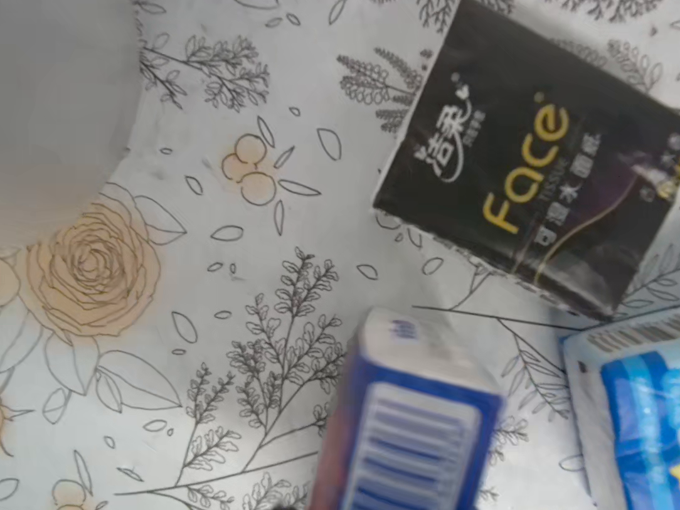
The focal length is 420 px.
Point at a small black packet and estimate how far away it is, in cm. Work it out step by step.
Pixel: (539, 165)
Edges: (417, 100), (659, 227)
Size in pixels = √((659 - 417)² + (227 - 100)²) = 273 px
Physical size ≈ 6.0 cm
Distance from the camera = focal length · physical size / size in pixels = 420 · 6.0 / 273 = 9.2 cm
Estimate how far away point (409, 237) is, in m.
0.117
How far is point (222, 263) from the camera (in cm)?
11.7
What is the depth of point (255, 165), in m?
0.115
